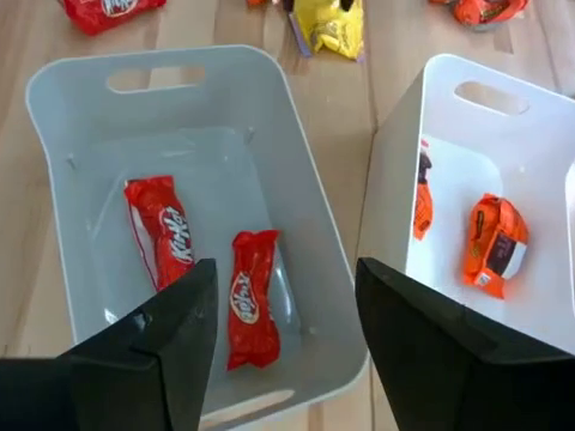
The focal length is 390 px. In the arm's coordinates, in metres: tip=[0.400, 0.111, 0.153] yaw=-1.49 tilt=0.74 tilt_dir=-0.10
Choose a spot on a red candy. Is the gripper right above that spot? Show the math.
Red candy: pixel (253, 333)
Where the gripper would land: (240, 324)
Gap right in the image ~ 0.008 m
Gap up in the image ~ -0.006 m
Image right, in the arm's axes = (cos(yaw), sin(yaw)) = (cos(-1.49), sin(-1.49)) = (0.081, -0.997)
Image up, in the arm's axes = (-sin(yaw), cos(yaw)) = (0.997, 0.081)
Move = gap right * image right + gap up * image up = 0.008 * (0.081, -0.997) + (-0.006) * (0.997, 0.081) = (-0.005, -0.008) m
Target = tip + move = (0.400, 0.111) + (-0.005, -0.008) = (0.395, 0.103) m
Length of the move = sqrt((-0.005)**2 + (-0.008)**2) = 0.009 m
Lined up (within 0.02 m)? 0.009 < 0.02, so yes
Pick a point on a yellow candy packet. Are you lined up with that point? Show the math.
Yellow candy packet: pixel (327, 25)
Where the gripper would land: (240, 324)
Gap right in the image ~ 0.068 m
Gap up in the image ~ 0.247 m
Image right, in the arm's axes = (cos(yaw), sin(yaw)) = (cos(-1.49), sin(-1.49)) = (0.081, -0.997)
Image up, in the arm's axes = (-sin(yaw), cos(yaw)) = (0.997, 0.081)
Move = gap right * image right + gap up * image up = 0.068 * (0.081, -0.997) + 0.247 * (0.997, 0.081) = (0.252, -0.048) m
Target = tip + move = (0.400, 0.111) + (0.252, -0.048) = (0.652, 0.063) m
Length of the move = sqrt(0.252**2 + (-0.048)**2) = 0.257 m
Lined up (within 0.02 m)? 0.257 >= 0.02, so no
